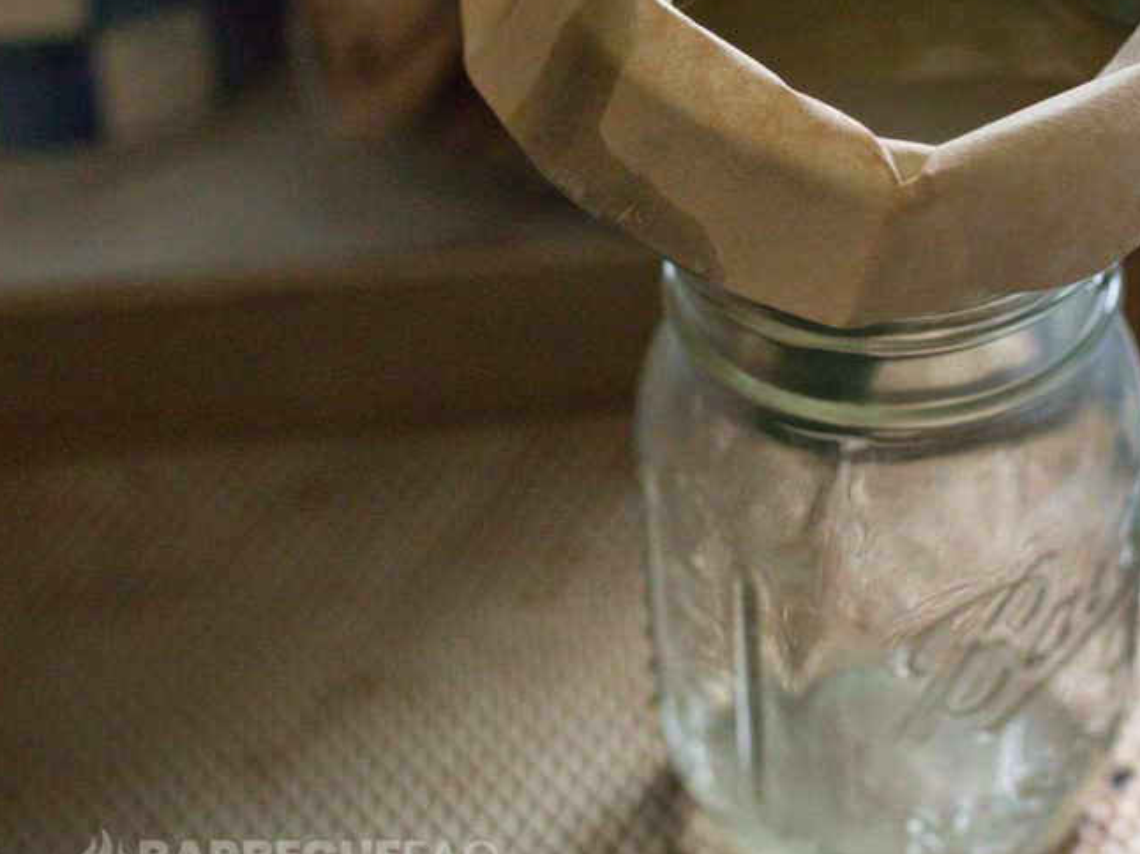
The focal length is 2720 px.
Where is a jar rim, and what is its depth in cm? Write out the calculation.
Location: (888, 330)
Edge pixels: (671, 309), (1105, 286)
Size in pixels = sqrt((1105 - 671)^2 + (309 - 286)^2) = 435 px
True size ≈ 6.8 cm
Distance = focal length * true size / size in pixels = 2720 * 6.8 / 435 = 42.5 cm
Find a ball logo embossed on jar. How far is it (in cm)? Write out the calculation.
Location: (1001, 641)
Edge pixels: (900, 726), (1123, 572)
Size in pixels = sqrt((1123 - 900)^2 + (726 - 572)^2) = 271 px
True size ≈ 4.9 cm
Distance = focal length * true size / size in pixels = 2720 * 4.9 / 271 = 49.2 cm
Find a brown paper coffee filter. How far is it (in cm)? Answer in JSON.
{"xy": [895, 18], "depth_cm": 44.5}
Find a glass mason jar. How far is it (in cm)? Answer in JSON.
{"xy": [893, 576], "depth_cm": 47.1}
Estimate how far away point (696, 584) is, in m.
0.494
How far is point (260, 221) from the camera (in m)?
0.647
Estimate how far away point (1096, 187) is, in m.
0.384
